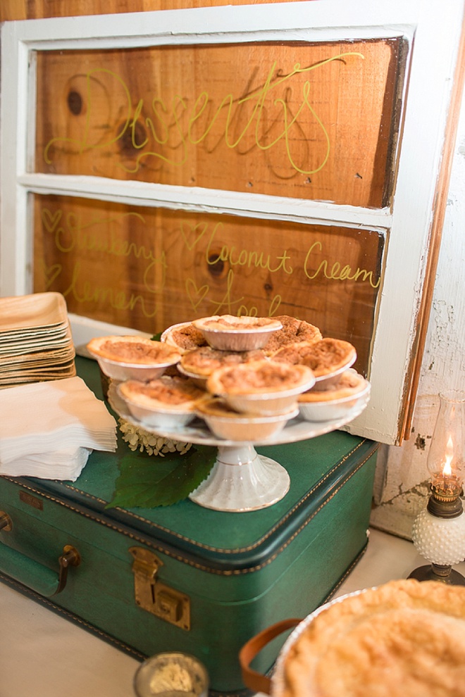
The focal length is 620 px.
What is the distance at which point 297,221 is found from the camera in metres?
1.25

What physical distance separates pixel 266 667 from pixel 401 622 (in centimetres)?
28

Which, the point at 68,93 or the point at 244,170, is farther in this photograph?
the point at 68,93

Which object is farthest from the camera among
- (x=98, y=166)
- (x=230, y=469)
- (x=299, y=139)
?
(x=98, y=166)

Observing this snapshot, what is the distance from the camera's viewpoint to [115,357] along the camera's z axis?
2.95 feet

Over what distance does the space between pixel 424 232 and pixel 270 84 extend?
1.42 feet

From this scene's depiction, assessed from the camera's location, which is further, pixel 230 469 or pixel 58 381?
pixel 58 381

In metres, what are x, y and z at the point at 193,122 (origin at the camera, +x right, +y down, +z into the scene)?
(-0.09, -0.49, 1.36)

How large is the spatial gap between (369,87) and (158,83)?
0.50 metres

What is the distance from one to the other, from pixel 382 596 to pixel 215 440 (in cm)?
32

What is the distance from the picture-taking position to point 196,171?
4.54 feet

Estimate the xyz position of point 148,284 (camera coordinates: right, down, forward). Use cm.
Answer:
(-21, -16, 153)

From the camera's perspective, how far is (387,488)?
1.39 meters

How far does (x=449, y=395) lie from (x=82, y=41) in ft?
3.80

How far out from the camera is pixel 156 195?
4.67 feet

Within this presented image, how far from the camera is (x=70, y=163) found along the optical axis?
5.22ft

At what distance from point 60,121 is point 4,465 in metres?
0.92

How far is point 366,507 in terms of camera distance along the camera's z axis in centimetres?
130

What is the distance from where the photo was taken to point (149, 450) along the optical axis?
1.15 m

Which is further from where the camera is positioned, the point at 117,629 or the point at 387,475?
the point at 387,475

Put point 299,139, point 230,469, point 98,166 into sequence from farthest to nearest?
point 98,166 > point 299,139 > point 230,469

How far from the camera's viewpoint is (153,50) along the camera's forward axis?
1.37 metres

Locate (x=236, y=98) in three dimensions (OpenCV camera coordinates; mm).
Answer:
(8, -517, 1285)
